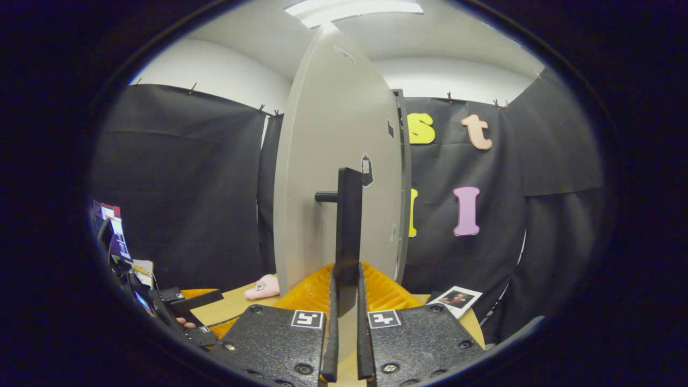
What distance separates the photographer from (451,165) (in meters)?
0.236

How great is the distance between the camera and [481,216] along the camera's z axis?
0.205 m

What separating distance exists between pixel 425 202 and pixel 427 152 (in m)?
0.092

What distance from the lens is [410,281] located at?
23.9 centimetres

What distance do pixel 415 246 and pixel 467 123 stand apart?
0.257 m

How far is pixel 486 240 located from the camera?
0.197 meters

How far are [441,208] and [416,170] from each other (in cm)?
7.9

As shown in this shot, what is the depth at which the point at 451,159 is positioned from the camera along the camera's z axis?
23.7cm

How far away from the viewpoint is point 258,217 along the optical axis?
1.165ft

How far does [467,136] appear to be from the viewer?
0.725 ft

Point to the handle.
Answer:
(348, 226)

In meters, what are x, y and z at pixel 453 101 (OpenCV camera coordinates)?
(0.210, -0.210, 0.231)

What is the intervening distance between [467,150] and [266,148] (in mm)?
421

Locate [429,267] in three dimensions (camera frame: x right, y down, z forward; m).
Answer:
(0.137, 0.129, 0.233)

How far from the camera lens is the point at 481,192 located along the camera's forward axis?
20.7 cm
